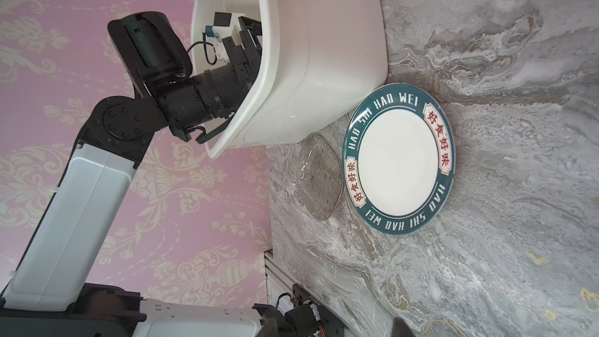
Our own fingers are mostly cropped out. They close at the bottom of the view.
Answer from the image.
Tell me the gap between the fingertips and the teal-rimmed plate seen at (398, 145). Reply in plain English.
Measured at the fingertips, my distance to the teal-rimmed plate seen at (398, 145) is 10.4 inches.
